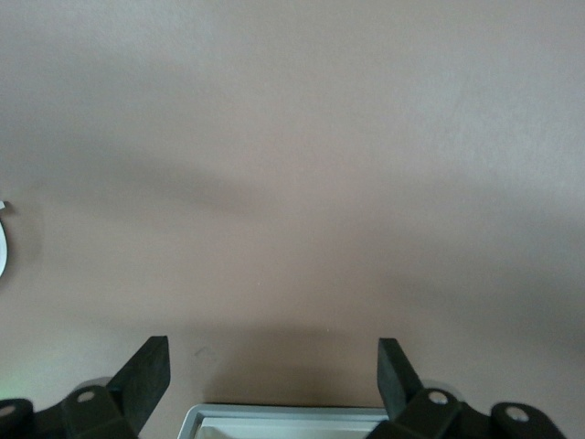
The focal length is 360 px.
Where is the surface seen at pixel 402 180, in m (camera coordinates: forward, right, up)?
(0.347, 0.105, 0.042)

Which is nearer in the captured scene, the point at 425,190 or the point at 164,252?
the point at 425,190

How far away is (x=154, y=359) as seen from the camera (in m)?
0.14

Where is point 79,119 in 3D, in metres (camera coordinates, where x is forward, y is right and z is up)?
(0.345, -0.213, 0.102)

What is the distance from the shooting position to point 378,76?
318mm

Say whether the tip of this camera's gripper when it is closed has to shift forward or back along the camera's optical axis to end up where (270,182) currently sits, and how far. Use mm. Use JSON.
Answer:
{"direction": "forward", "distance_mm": 191}

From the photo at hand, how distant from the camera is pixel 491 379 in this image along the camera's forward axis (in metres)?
0.42

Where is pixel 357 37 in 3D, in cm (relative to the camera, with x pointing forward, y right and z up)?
(30.8, 5.5, 16.3)

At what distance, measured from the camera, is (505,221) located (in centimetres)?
35.6

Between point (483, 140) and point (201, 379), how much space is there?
418 mm

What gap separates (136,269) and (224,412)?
211 millimetres

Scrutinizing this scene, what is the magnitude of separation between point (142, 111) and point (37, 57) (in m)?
0.10

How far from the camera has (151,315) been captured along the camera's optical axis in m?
0.41

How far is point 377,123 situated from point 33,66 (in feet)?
1.07

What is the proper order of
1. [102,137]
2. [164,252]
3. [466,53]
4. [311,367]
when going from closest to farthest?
[466,53]
[102,137]
[164,252]
[311,367]

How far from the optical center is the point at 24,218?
382 millimetres

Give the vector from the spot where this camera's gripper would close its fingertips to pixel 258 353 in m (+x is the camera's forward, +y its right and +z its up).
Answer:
(0.260, -0.034, -0.094)

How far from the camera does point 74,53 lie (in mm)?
326

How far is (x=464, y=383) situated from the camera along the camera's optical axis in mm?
424

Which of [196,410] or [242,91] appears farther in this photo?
[196,410]

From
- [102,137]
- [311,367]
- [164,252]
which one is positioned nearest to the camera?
[102,137]

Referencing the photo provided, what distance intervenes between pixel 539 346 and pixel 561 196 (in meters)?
0.18

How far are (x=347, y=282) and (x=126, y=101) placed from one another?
0.29 m

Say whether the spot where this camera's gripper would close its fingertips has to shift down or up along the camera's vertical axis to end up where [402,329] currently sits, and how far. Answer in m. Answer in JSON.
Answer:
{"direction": "down", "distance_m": 0.059}

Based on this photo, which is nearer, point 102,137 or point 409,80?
point 409,80

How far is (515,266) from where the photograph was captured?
371 millimetres

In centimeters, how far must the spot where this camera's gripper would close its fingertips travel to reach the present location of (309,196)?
21.5
